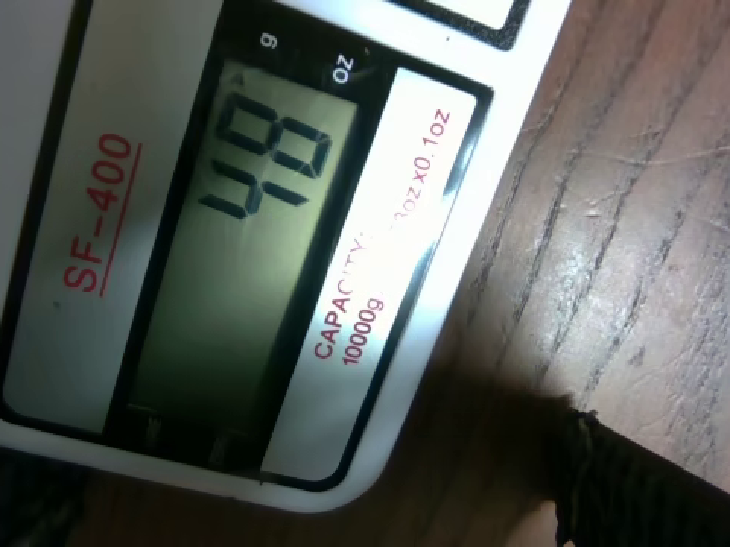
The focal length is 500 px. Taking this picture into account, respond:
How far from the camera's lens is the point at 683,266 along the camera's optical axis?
0.095 metres

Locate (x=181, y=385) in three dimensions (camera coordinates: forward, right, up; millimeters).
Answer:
(74, -28, -17)

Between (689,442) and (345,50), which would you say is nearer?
(345,50)

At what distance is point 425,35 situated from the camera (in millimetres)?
70

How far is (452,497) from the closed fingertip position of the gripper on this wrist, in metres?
0.029

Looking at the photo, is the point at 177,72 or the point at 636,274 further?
the point at 636,274

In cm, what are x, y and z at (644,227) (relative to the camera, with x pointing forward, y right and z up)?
(9.3, 5.0, 0.8)

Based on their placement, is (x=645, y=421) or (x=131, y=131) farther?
(x=645, y=421)

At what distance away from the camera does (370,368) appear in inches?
3.14

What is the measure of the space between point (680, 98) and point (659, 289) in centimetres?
3.4

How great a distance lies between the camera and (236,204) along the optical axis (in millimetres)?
70

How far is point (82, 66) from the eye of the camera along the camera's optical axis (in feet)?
0.205

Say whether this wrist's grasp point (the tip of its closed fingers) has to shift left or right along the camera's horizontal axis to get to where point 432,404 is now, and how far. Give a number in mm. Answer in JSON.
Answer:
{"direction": "right", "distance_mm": 22}

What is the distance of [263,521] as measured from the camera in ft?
0.314

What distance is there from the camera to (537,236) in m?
0.091

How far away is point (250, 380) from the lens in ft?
0.250

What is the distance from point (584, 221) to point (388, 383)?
0.151 ft

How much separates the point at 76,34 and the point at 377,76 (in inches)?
1.61

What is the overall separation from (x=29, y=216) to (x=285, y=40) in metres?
0.043

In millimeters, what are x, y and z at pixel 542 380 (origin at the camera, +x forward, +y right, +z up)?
(97, 33, -20)

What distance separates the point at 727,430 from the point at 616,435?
0.105 ft

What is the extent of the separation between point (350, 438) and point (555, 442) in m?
0.044

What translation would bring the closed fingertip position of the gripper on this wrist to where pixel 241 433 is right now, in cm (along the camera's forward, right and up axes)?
(-1.7, -1.1, 0.8)

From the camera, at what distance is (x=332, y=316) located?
0.251 feet
